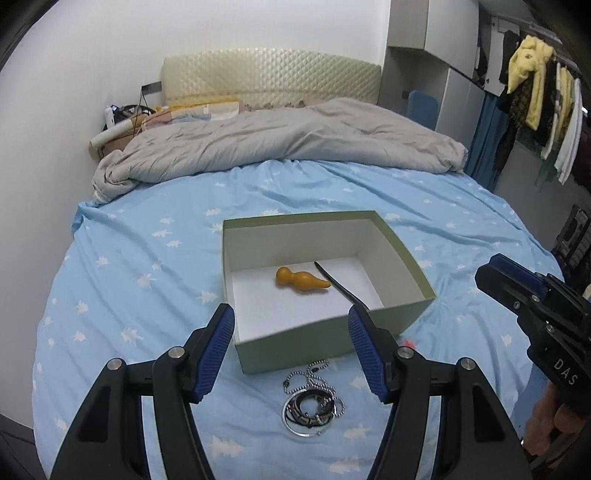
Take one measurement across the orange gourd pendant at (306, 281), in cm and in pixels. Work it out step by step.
True size: about 8.6 cm
Opposite edges: (275, 274), (328, 287)
Apparent size = sqrt((328 - 275)^2 + (287 - 274)^2) = 55 px
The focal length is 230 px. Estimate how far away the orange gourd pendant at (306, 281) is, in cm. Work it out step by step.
Distance = focal length * true size / apparent size = 230 * 8.6 / 55 = 36.0 cm
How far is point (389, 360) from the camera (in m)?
0.07
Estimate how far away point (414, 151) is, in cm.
84.1
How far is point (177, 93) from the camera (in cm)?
121.8
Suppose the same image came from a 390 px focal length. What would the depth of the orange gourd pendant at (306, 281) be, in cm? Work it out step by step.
Distance = focal length * true size / apparent size = 390 * 8.6 / 55 = 61.0 cm
